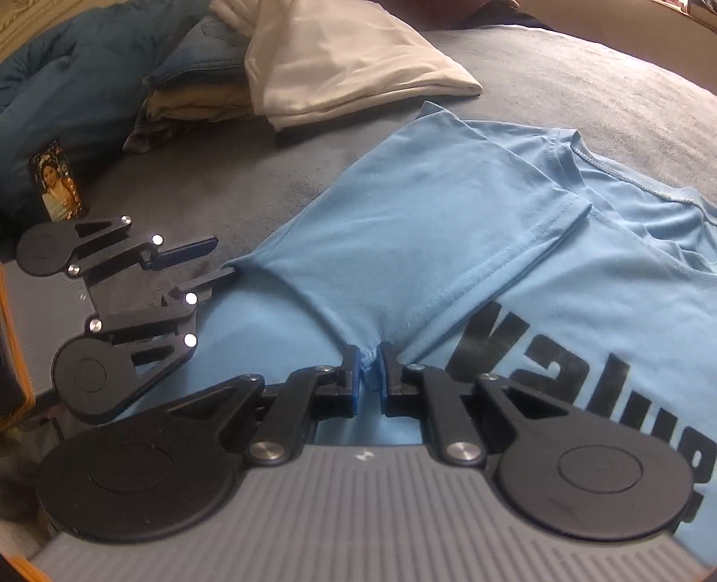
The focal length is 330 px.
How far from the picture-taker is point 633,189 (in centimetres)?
18.9

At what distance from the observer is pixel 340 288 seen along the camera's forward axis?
0.588 ft

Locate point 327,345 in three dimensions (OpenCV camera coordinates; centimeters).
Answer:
(-1.9, 2.4, 16.5)

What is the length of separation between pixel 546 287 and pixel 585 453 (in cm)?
12.0

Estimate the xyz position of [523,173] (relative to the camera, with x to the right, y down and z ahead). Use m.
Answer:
(0.111, -0.086, 0.205)

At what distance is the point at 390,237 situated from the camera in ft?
0.625

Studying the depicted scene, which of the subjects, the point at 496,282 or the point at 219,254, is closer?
the point at 496,282

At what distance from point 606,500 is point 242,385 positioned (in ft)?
0.298

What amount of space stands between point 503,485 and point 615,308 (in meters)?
0.144

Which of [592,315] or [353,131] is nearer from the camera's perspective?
[592,315]

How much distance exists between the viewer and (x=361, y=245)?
191 mm

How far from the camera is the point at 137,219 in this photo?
31.5 cm

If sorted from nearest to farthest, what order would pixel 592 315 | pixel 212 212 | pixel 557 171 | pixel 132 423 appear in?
pixel 132 423 < pixel 592 315 < pixel 557 171 < pixel 212 212

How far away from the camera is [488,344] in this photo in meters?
0.151

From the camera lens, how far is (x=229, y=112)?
346 mm

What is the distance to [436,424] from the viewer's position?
0.228 ft

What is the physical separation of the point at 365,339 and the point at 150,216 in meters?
0.299

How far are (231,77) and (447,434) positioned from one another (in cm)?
41.9

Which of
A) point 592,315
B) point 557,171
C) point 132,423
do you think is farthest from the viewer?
point 557,171

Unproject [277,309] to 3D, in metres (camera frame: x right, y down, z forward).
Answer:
(-0.049, 0.007, 0.180)

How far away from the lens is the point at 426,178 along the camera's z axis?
0.705ft

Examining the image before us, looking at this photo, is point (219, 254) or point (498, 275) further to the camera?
point (219, 254)

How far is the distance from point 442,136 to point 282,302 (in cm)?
17.2
